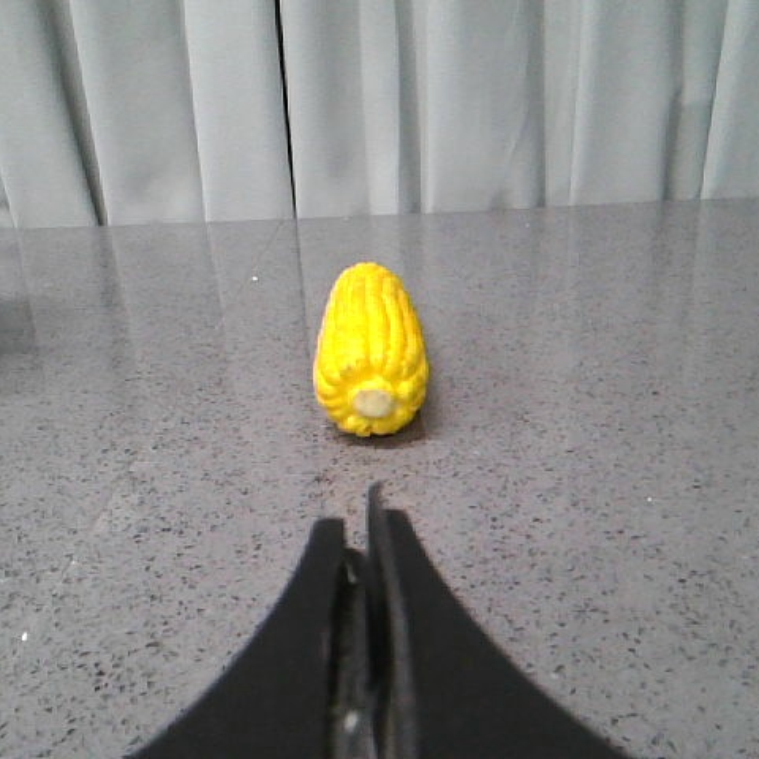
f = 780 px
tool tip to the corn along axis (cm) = 20.6
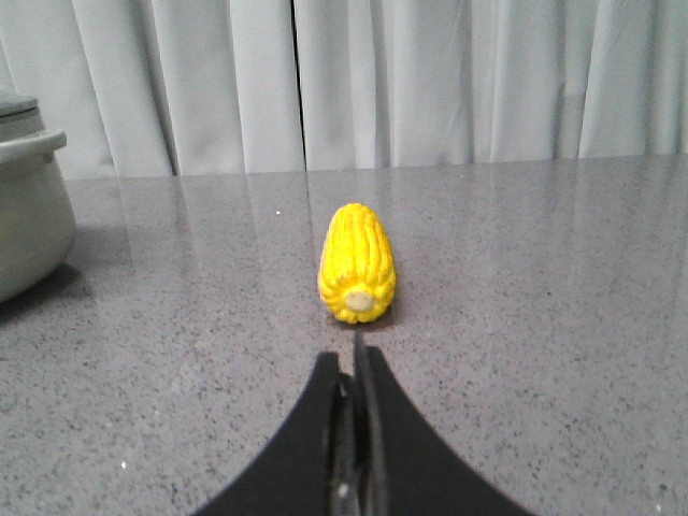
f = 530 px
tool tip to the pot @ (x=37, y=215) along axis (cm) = 27.9
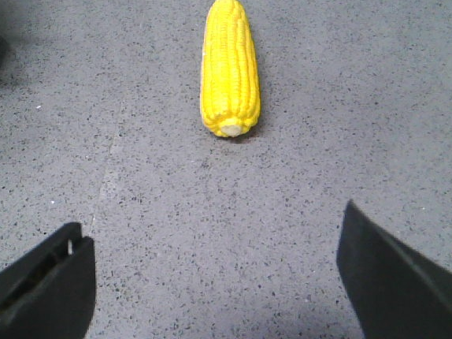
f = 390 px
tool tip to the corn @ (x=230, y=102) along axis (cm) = 20.4
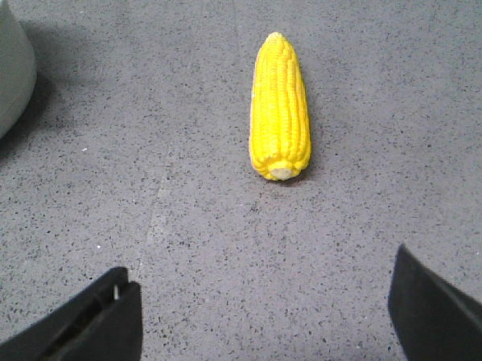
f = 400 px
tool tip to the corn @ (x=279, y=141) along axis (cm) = 20.6
